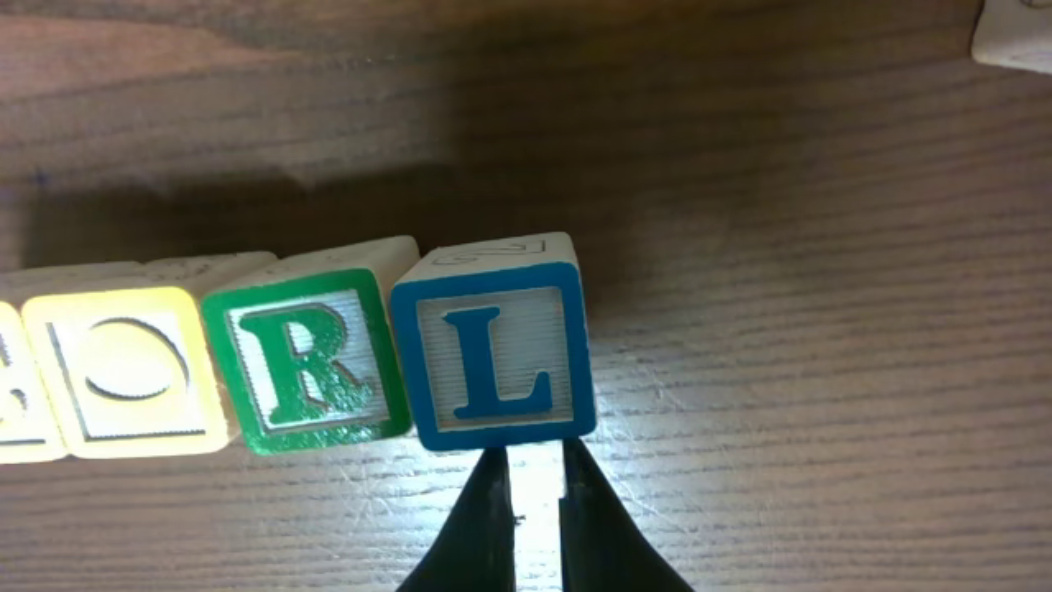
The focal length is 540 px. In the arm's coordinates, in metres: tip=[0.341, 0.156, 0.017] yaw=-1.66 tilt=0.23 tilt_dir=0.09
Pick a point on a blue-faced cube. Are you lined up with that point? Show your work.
Blue-faced cube: pixel (487, 301)
Spot straight below the gripper: (525, 423)
Gap right in the picture ≈ -0.005 m
Gap up in the picture ≈ 0.036 m
Picture right, in the arm's axes = (cos(yaw), sin(yaw)) = (cos(-1.66), sin(-1.66)) = (-0.089, -0.996)
Picture up, in the arm's axes = (-sin(yaw), cos(yaw)) = (0.996, -0.089)
Move = gap right * picture right + gap up * picture up = -0.005 * (-0.089, -0.996) + 0.036 * (0.996, -0.089) = (0.036, 0.002) m
New position = tip + move = (0.341, 0.156) + (0.036, 0.002) = (0.377, 0.158) m
Distance to move = sqrt(0.036^2 + 0.002^2) = 0.036 m
Lined up (within 0.02 m)? 0.036 >= 0.02, so no
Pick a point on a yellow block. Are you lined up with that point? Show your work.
Yellow block: pixel (30, 438)
Spot straight below the gripper: (525, 423)
Gap right in the picture ≈ -0.085 m
Gap up in the picture ≈ 0.009 m (measured in the arm's xy plane; from this camera angle, the point appears below the landing spot)
Picture right, in the arm's axes = (cos(yaw), sin(yaw)) = (cos(-1.66), sin(-1.66)) = (-0.089, -0.996)
Picture up, in the arm's axes = (-sin(yaw), cos(yaw)) = (0.996, -0.089)
Move = gap right * picture right + gap up * picture up = -0.085 * (-0.089, -0.996) + 0.009 * (0.996, -0.089) = (0.017, 0.084) m
New position = tip + move = (0.341, 0.156) + (0.017, 0.084) = (0.358, 0.240) m
Distance to move = sqrt(0.017^2 + 0.084^2) = 0.086 m
Lined up (within 0.02 m)? 0.086 >= 0.02, so no
